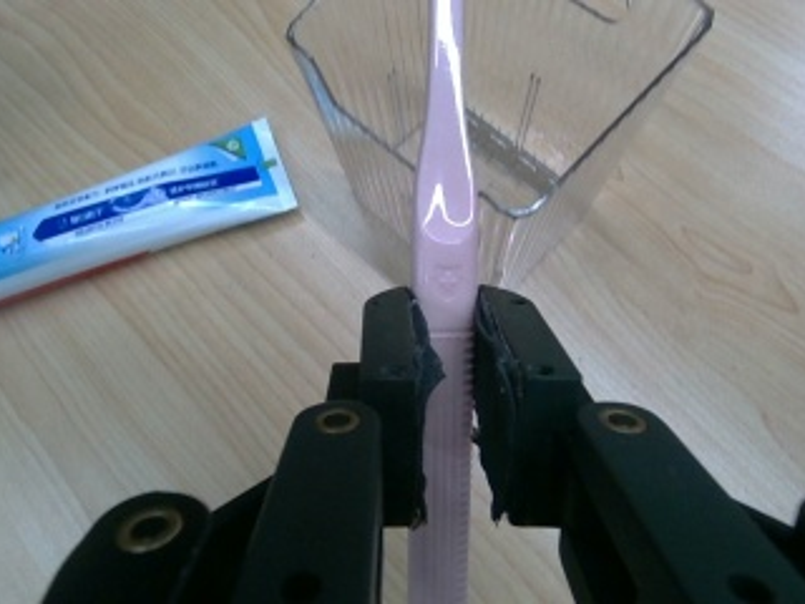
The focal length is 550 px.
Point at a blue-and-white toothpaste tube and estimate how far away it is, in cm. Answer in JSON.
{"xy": [210, 190], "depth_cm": 27.4}
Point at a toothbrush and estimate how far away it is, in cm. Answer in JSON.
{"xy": [446, 230], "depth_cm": 9.4}
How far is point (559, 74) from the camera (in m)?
0.228
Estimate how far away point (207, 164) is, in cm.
28.0
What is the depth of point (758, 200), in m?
0.266
